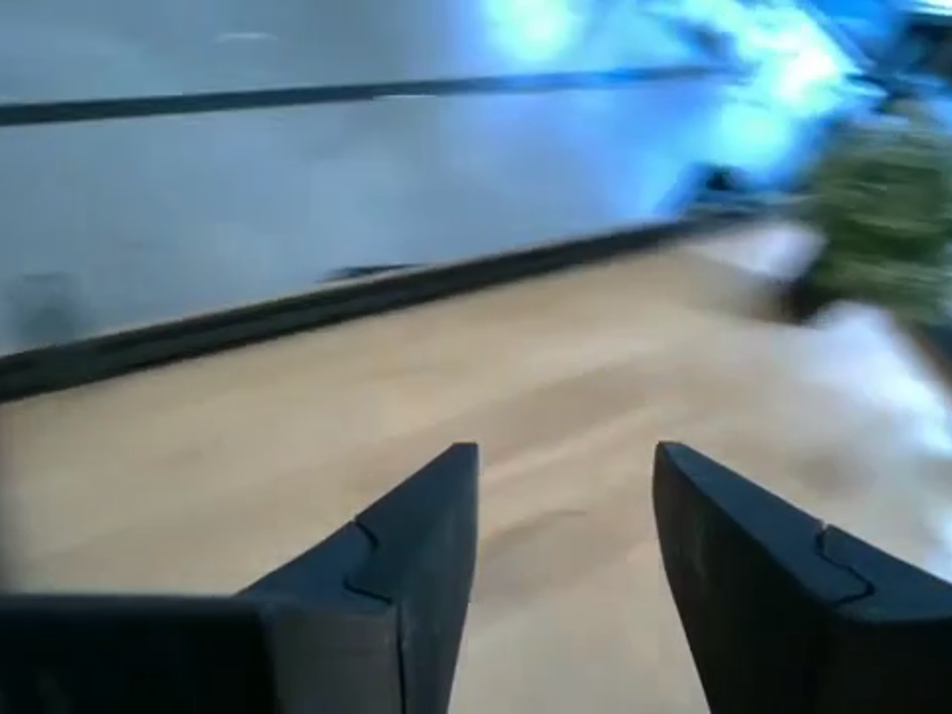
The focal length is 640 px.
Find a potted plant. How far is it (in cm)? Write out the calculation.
Position in the image: (903, 199)
Edges: (880, 304), (922, 116)
Span in pixels = sqrt((922 - 880)^2 + (304 - 116)^2) = 193 px
Actual span: about 15.4 cm
Depth = focal length * actual span / span in pixels = 640 * 15.4 / 193 = 51.1 cm
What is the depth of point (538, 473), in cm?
47.2
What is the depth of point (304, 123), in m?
1.90
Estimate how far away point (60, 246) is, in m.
1.44
